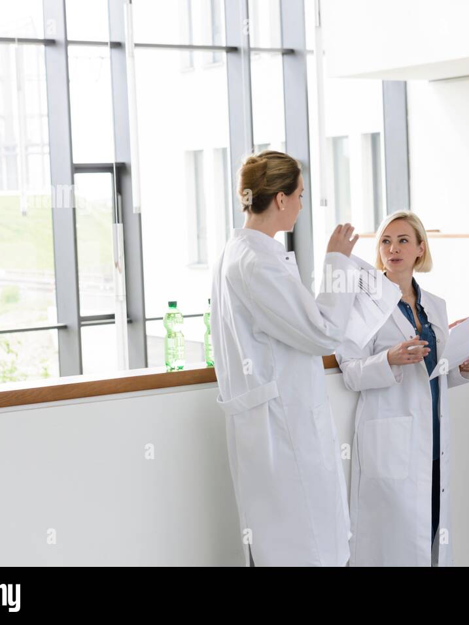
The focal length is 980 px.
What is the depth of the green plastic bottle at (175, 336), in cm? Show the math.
Edge pixels: (172, 300), (175, 370)
True span: about 21.0 cm
Span in pixels = sqrt((175 - 172)^2 + (370 - 300)^2) = 70 px
Distance = focal length * true span / span in pixels = 980 * 21.0 / 70 = 294.0 cm
